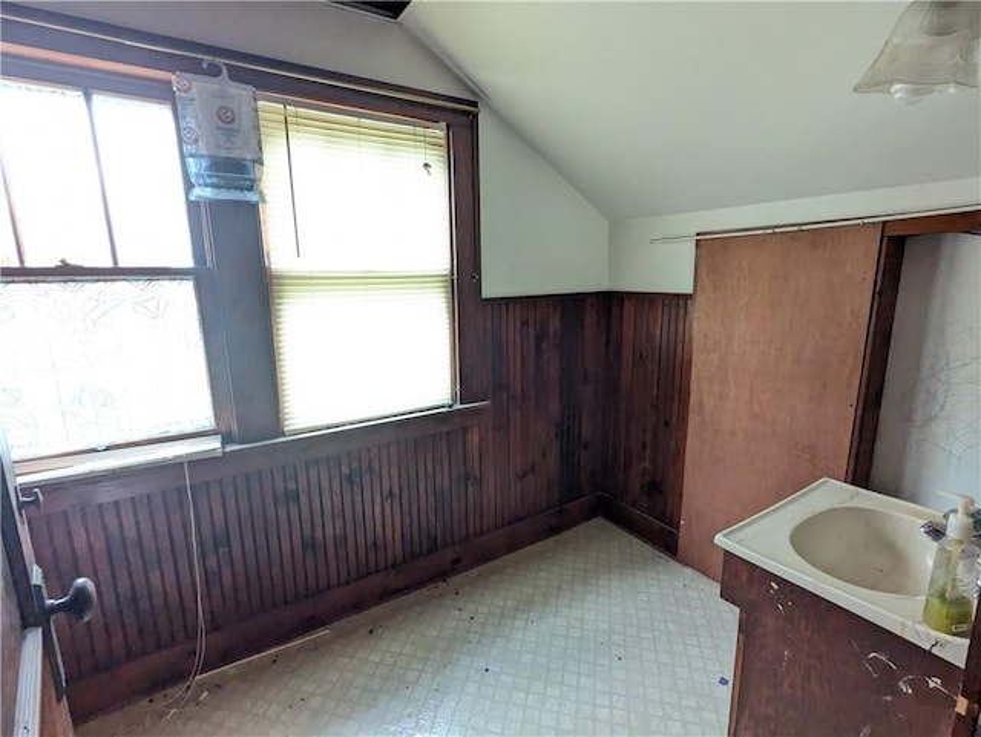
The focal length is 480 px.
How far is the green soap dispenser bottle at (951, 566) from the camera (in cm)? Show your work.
Endpoints: (954, 495), (957, 637)
Actual size ~ 27.2 cm
Size in the image = sqrt((957 - 954)**2 + (637 - 495)**2) = 142 px
Depth = focal length * actual size / size in the image = 480 * 27.2 / 142 = 91.9 cm
